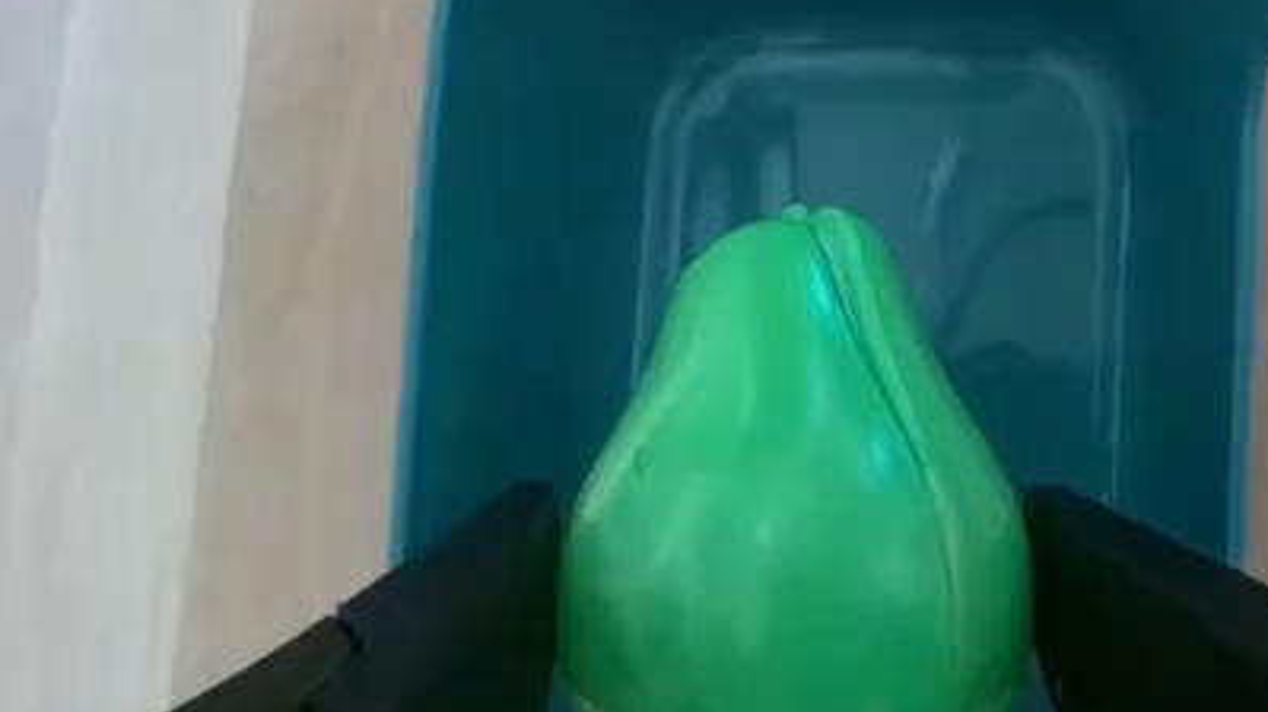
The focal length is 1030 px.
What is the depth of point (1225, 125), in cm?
13.2
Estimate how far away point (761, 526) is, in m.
0.09
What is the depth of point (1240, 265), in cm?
12.7
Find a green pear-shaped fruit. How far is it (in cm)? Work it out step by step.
Position in the image: (792, 602)
Edge pixels: (560, 662), (983, 442)
Span in the image = sqrt((983 - 560)**2 + (662 - 442)**2) = 477 px
Real span ~ 4.5 cm
Distance = focal length * real span / span in the image = 1030 * 4.5 / 477 = 9.7 cm
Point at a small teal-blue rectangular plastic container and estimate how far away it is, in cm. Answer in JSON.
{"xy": [964, 65], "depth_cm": 16.5}
